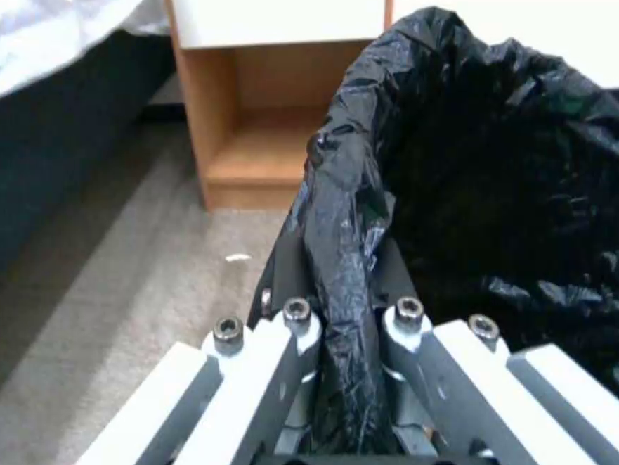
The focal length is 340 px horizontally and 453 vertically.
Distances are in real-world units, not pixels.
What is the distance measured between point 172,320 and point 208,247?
0.153 metres

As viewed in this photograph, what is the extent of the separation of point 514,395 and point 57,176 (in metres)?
0.572

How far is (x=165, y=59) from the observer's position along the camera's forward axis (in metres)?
0.761

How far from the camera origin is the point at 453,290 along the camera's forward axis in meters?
0.236

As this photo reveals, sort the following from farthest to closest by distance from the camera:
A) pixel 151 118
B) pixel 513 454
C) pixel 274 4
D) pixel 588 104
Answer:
pixel 151 118 > pixel 274 4 > pixel 588 104 > pixel 513 454

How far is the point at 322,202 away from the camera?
0.110 meters

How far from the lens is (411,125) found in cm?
16.9

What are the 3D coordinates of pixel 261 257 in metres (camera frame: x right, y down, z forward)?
(-0.098, 0.037, 0.679)

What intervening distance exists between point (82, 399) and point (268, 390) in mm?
563

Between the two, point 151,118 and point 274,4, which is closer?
point 274,4

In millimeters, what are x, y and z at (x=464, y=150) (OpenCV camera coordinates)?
(85, -34, 190)

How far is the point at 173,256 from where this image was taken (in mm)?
689

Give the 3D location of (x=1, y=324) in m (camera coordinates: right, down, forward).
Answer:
(-0.555, 0.125, 0.587)

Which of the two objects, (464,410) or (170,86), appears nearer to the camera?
(464,410)

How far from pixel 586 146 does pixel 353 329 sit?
172 mm

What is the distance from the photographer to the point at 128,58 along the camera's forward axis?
0.615 meters

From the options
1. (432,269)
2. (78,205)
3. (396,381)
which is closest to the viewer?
(396,381)

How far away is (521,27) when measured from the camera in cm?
89.7

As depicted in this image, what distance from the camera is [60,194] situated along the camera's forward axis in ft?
1.571

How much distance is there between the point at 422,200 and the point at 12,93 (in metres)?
0.463

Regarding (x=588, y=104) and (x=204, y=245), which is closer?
(x=588, y=104)

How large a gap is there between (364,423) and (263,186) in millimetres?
689

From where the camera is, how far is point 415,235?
0.213 m
